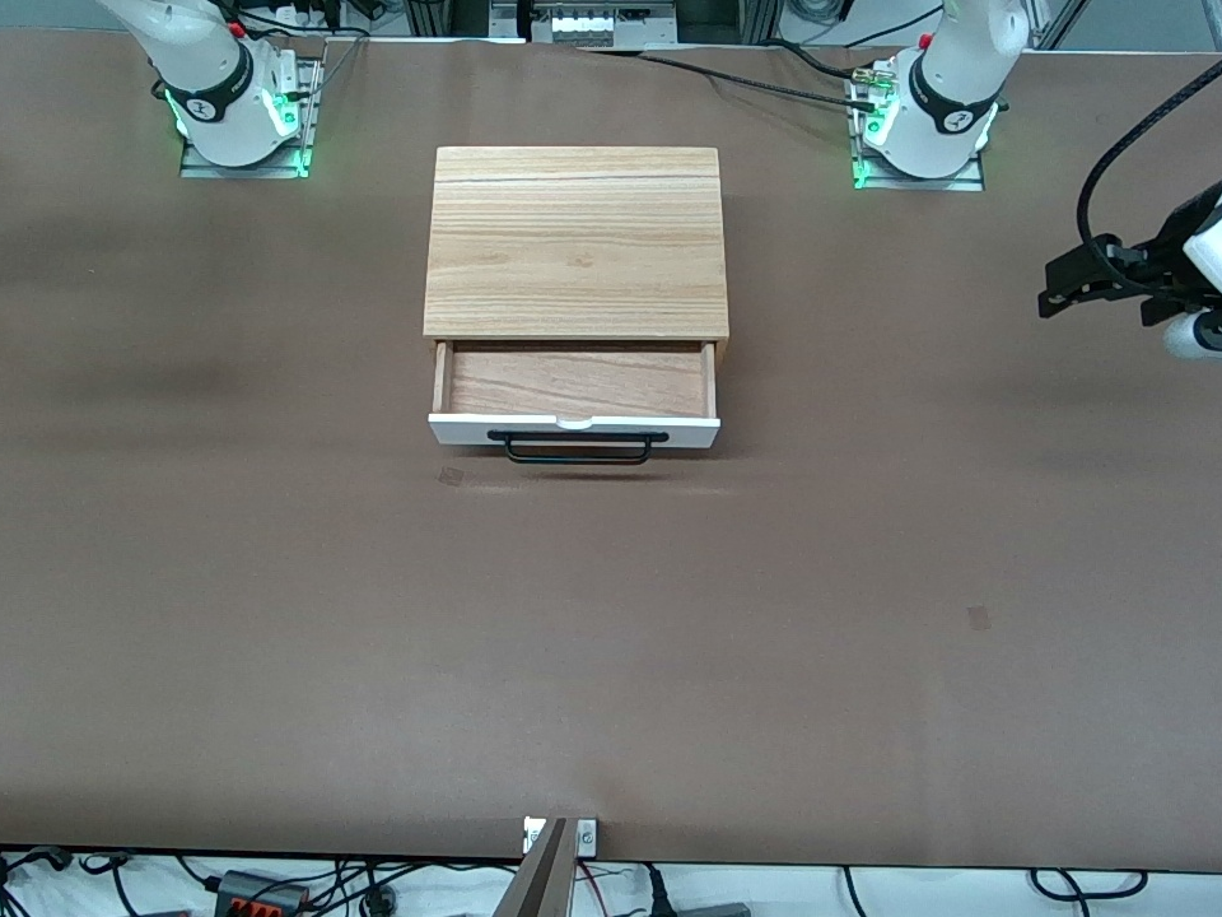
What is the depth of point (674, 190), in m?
1.000
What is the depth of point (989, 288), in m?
1.196
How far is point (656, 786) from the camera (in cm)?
98.9
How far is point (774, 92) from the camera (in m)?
1.317
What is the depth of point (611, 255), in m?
0.973
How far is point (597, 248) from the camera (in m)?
0.976
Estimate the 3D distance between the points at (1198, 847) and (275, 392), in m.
1.273
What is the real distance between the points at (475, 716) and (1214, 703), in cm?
90.2
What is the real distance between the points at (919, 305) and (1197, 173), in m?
0.505
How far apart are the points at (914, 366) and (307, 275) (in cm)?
87.8
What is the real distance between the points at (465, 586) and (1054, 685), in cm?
73.9
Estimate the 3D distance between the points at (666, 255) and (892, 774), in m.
0.671
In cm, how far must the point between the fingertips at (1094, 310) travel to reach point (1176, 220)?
13.2
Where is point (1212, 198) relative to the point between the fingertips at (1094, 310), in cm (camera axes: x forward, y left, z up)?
-15.2, 1.9, 4.5
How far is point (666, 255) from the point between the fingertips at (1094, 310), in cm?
44.4
